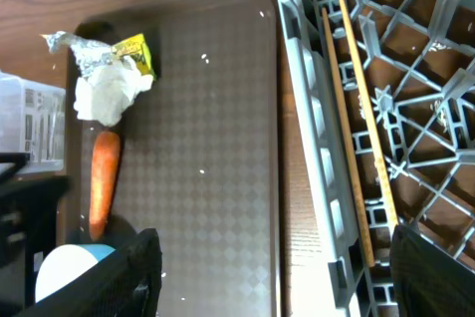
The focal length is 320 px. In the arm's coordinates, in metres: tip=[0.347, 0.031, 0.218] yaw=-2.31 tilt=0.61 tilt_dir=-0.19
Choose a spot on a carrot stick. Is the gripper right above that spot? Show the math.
Carrot stick: pixel (106, 158)
Where the gripper would land: (358, 194)
Gap right in the picture ≈ -0.295 m
Gap up in the picture ≈ 0.033 m
Picture right, in the arm's axes = (cos(yaw), sin(yaw)) = (cos(-2.31), sin(-2.31)) = (-0.674, -0.739)
Picture up, in the arm's axes = (-sin(yaw), cos(yaw)) = (0.739, -0.674)
Move = gap right × picture right + gap up × picture up = -0.295 × (-0.674, -0.739) + 0.033 × (0.739, -0.674) = (0.223, 0.196) m
Goal = tip + move = (0.347, 0.031) + (0.223, 0.196) = (0.570, 0.227) m
Length of the move = √(0.223² + 0.196²) = 0.297 m
Lined up (within 0.02 m)? 0.297 ≥ 0.02, so no
